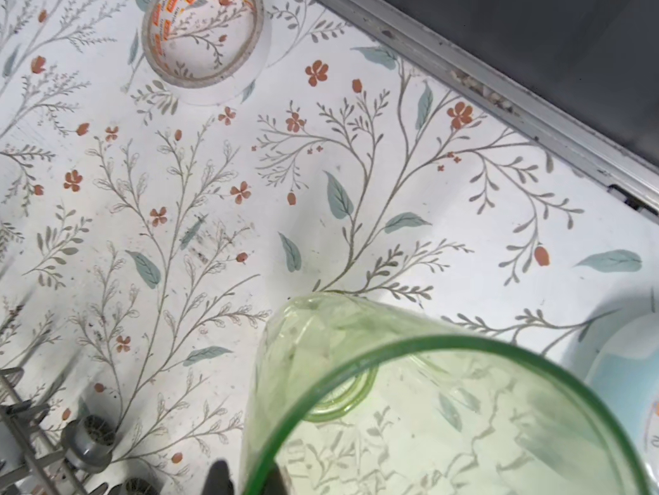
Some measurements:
**Question:** Give me the range from the camera to the spot at pixel column 363, row 58. I need it in centimeters.
**Answer:** 29.5

**Question:** Depth estimate for the spot at pixel column 478, row 305, please. I need it in centimeters.
**Answer:** 27.0

**Question:** Say the depth of the spot at pixel column 6, row 154. I need it in centimeters.
**Answer:** 30.2

